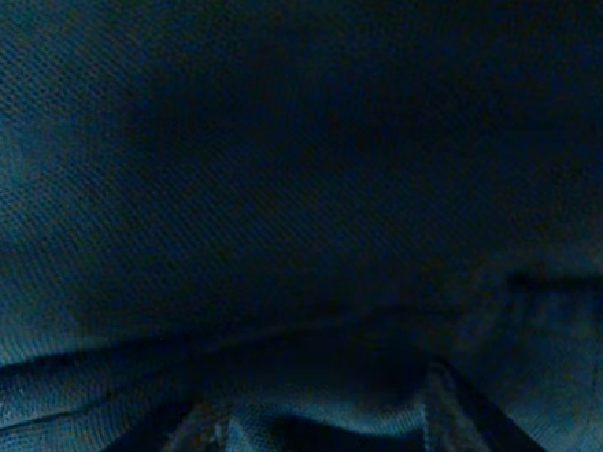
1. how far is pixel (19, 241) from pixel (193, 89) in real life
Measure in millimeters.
41 millimeters
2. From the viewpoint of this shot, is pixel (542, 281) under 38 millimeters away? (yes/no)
No
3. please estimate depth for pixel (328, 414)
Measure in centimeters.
9.1 centimeters
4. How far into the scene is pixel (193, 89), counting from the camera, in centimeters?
7.2 centimeters
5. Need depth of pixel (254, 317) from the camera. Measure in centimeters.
8.4 centimeters
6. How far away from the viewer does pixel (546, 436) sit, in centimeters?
9.0 centimeters
